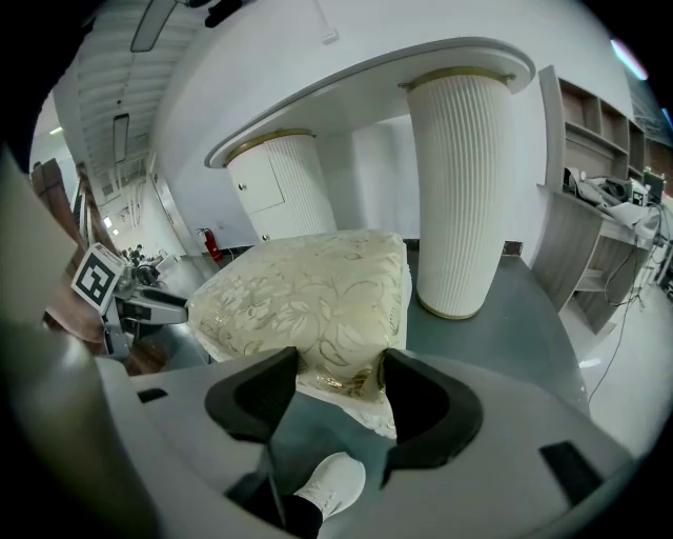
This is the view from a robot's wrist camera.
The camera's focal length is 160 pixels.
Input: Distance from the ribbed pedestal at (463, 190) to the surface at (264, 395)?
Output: About 445 mm.
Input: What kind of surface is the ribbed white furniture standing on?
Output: A smooth grey-green floor
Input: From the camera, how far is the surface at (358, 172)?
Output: About 762 mm.
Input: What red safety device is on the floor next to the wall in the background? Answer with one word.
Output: Extinguisher
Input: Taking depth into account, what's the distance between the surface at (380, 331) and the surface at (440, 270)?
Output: About 401 mm.
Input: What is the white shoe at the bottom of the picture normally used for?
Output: Wearing on a foot
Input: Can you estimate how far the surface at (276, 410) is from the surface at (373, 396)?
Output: About 63 mm.
